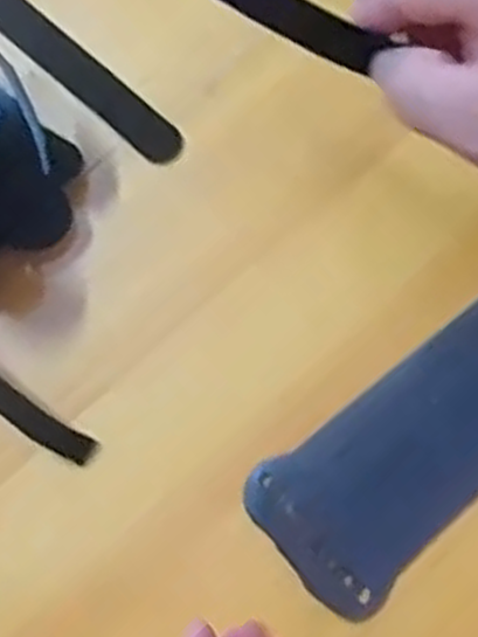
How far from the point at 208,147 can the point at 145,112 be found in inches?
1.29

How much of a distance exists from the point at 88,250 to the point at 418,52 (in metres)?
0.17

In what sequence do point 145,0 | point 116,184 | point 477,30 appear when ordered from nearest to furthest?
1. point 477,30
2. point 116,184
3. point 145,0

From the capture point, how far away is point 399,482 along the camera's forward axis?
35.2cm

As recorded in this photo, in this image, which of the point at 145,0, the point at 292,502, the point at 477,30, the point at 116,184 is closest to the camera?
the point at 477,30

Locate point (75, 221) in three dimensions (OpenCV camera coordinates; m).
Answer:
(-0.067, -0.040, 0.382)

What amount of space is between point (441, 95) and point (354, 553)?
0.17m

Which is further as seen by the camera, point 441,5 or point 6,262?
point 6,262

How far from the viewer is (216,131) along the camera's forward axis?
1.267 feet

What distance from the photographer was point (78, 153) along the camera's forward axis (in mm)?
391

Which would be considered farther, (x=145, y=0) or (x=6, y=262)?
(x=145, y=0)

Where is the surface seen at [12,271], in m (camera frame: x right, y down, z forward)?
(-0.089, -0.019, 0.372)

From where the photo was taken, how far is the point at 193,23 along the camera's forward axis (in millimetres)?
749

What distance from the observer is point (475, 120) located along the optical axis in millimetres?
257

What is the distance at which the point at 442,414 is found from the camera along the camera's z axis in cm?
35.5

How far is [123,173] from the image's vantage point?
0.39 meters

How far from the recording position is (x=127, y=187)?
0.39 meters

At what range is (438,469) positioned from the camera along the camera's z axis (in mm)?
352

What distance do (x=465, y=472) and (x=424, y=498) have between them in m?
0.02

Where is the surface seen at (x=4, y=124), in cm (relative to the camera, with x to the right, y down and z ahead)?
(-9.3, -7.7, 36.7)

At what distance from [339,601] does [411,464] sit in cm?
5.7

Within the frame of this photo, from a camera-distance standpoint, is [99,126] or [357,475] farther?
[99,126]
